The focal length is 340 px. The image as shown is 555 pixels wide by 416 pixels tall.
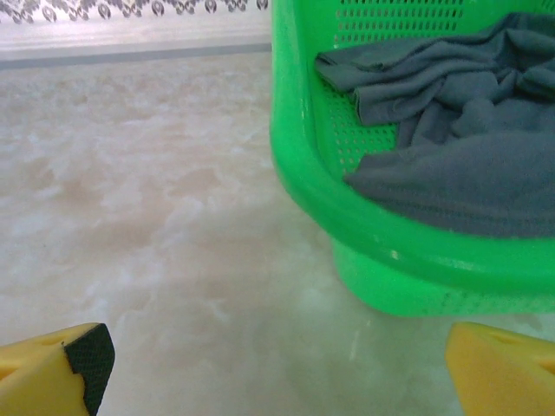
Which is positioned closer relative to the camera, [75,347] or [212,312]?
[75,347]

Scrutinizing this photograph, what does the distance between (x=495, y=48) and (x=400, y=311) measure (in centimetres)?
26.6

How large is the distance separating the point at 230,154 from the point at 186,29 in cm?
23.0

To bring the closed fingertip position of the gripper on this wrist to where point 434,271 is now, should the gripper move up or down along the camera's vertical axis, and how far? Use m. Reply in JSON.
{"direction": "up", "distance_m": 0.018}

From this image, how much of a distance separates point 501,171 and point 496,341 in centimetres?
10.2

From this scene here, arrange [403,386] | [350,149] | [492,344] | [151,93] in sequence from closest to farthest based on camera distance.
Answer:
[492,344] → [403,386] → [350,149] → [151,93]

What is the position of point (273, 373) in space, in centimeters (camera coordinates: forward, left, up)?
(15.8, 0.2, -7.6)

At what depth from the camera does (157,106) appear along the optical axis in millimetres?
321

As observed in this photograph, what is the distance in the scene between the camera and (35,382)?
6.6cm

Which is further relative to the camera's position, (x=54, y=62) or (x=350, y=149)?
(x=54, y=62)

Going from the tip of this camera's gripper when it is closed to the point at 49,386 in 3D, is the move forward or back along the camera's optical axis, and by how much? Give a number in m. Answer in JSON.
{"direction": "back", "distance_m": 0.024}

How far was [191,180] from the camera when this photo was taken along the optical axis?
0.25 m

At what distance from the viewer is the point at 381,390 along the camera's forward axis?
0.15m

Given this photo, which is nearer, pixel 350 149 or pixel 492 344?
pixel 492 344

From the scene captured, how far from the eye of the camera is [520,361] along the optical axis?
0.223ft

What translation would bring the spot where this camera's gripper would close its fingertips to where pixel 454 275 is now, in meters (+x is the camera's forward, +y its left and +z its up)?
(0.001, -0.049, 0.018)

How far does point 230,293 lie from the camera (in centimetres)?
18.7

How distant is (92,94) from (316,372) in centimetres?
33.4

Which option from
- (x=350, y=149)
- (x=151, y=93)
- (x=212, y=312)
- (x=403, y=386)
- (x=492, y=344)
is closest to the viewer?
(x=492, y=344)

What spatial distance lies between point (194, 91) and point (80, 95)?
11.5cm

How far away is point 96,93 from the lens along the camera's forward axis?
341 millimetres

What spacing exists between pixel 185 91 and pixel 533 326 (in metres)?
0.33

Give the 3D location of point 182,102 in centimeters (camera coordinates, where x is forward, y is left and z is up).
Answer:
(32.6, 9.1, 10.5)

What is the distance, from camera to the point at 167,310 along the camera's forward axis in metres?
0.18

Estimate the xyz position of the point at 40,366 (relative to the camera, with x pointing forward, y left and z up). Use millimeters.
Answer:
(68, 48, -31)

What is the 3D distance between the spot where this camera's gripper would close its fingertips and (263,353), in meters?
0.08

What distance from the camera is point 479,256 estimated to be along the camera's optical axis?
0.305ft
